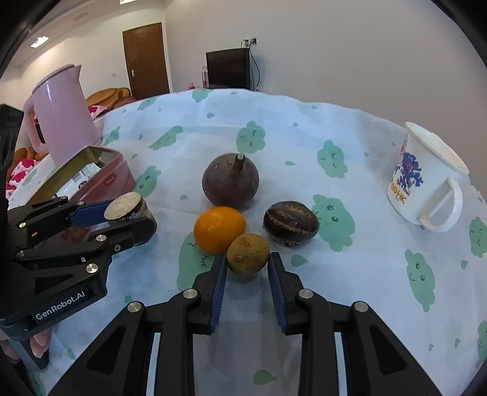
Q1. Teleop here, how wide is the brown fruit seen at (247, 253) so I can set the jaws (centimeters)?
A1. ~2.9 cm

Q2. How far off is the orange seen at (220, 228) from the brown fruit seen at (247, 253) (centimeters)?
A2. ~2.9 cm

